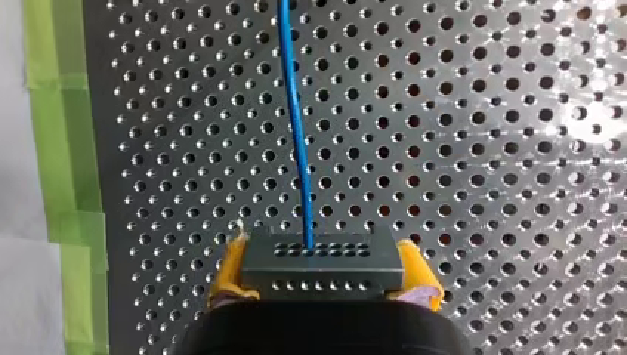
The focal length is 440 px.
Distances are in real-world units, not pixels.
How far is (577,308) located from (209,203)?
0.262 meters

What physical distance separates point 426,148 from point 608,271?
14.1 centimetres

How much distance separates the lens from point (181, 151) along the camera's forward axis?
32.5 cm

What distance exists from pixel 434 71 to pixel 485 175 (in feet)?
0.248

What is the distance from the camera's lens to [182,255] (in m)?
0.339

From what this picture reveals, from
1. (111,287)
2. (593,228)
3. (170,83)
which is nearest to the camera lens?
(593,228)

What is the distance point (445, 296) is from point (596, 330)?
0.321ft

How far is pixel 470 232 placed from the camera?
299 millimetres

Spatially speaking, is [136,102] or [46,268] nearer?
[136,102]

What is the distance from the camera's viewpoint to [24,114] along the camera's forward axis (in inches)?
13.51

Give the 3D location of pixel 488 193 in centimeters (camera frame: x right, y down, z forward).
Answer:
(11.4, 0.2, 29.4)

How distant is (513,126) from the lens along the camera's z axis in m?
0.285

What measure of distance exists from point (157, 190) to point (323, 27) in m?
0.168

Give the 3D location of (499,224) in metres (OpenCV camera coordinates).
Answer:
(0.121, 0.023, 0.295)

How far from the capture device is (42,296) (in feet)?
1.201

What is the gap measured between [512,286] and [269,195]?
176 mm

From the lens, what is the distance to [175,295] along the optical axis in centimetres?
34.3

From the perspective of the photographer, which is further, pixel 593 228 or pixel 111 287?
pixel 111 287

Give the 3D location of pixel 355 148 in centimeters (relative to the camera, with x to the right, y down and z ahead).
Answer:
(2.8, -2.9, 30.9)

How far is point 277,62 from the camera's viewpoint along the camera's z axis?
0.305m

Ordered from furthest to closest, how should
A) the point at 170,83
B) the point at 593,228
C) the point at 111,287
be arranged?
the point at 111,287 > the point at 170,83 > the point at 593,228

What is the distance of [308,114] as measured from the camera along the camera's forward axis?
0.309 m

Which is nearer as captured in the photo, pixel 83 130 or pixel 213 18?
pixel 213 18
